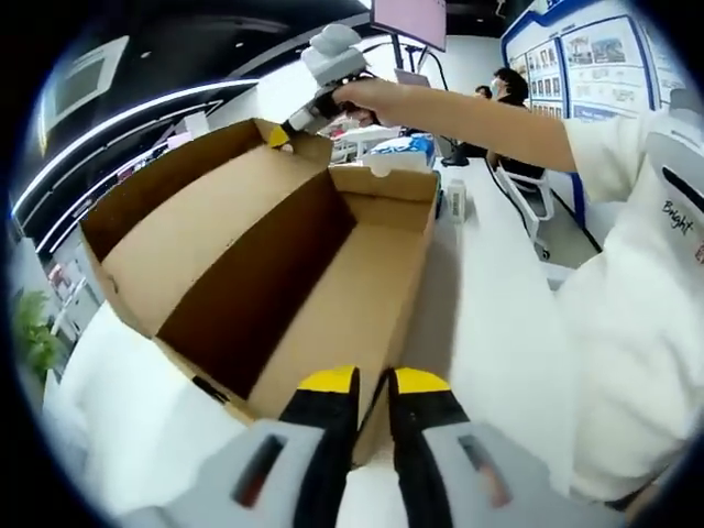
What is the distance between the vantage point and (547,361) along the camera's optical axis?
0.148 m

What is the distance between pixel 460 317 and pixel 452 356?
0.045m

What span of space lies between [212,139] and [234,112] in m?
6.058

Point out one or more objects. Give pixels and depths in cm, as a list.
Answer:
- white table (506, 275): 24.1 cm
- brown cardboard shoe box (341, 309): 22.1 cm

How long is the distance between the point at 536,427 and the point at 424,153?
0.336m

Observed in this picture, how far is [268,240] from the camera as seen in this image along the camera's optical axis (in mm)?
212

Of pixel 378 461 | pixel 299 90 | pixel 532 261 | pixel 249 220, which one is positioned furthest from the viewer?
pixel 299 90

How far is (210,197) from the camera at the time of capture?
0.196 m

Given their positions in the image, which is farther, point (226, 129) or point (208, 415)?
point (226, 129)

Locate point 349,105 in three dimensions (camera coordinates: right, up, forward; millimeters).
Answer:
(-25, 202, 236)

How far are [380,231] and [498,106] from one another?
0.758 feet

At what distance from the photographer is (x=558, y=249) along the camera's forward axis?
1190mm

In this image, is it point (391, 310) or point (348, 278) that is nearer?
point (391, 310)

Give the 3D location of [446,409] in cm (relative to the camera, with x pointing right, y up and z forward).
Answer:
(2.9, -5.4, 7.2)

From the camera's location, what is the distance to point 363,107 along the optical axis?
22.4 cm

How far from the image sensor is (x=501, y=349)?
173 millimetres

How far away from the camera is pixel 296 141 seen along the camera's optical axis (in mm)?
275

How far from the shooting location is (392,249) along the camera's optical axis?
11.31 inches
